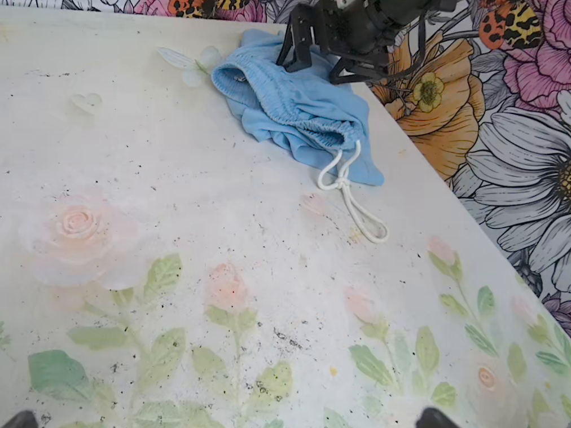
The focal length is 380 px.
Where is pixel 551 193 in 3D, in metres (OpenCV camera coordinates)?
(0.395, -0.029, 0.642)

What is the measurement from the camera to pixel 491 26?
2.165ft

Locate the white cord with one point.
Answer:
(347, 191)

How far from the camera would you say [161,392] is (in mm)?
291

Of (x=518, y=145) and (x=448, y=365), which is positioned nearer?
(x=448, y=365)

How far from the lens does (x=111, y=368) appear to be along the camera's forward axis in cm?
28.3

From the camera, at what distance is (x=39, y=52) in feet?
1.38

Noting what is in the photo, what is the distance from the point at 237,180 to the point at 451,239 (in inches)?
13.09

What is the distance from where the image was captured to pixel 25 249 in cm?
29.7

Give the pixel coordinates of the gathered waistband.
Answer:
[289,112]

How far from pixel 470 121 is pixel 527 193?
143mm

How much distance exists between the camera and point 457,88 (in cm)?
71.3

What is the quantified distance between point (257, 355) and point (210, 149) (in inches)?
9.39

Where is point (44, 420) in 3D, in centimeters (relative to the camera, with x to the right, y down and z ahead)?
(-17.0, 13.6, 24.4)

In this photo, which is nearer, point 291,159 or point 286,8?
point 291,159

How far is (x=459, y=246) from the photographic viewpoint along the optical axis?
0.59 meters

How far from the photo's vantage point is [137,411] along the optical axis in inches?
10.87

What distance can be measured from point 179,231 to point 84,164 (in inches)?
4.67

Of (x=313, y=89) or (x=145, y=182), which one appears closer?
(x=145, y=182)
